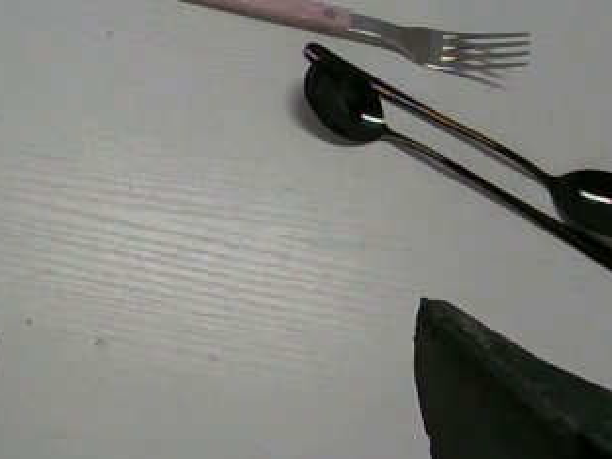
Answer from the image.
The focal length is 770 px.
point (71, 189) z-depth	37.1 cm
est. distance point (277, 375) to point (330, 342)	3.2 cm
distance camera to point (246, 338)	37.5 cm
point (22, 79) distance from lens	37.8 cm
